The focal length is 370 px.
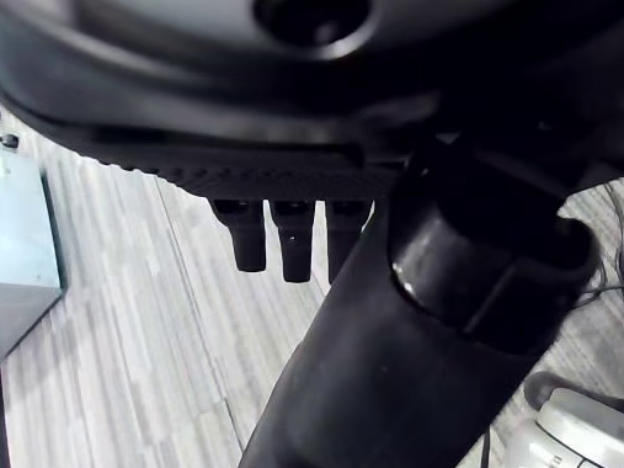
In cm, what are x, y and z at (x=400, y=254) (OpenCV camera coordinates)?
(2.3, 0.5, 9.3)

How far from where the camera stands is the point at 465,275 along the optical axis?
8.5 cm

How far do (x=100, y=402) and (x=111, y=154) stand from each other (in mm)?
1204

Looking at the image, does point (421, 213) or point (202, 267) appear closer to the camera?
point (421, 213)

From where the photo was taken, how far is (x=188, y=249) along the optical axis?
99.5 cm

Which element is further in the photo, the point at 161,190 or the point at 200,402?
the point at 161,190

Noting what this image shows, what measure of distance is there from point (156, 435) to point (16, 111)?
1045mm

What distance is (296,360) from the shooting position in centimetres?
10.6

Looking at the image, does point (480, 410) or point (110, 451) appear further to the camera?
point (110, 451)

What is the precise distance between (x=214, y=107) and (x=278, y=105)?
0.010 m

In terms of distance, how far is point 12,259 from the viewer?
1178mm

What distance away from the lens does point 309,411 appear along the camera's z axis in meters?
0.091

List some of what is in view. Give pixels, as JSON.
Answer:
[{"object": "grey floor", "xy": [118, 368]}]

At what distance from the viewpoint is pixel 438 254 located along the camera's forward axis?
8.7 cm

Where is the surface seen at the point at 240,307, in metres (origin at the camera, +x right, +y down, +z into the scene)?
(-0.166, 0.174, 0.875)

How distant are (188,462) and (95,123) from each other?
98.9 cm

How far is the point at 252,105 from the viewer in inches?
2.54

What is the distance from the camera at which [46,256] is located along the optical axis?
4.100 feet
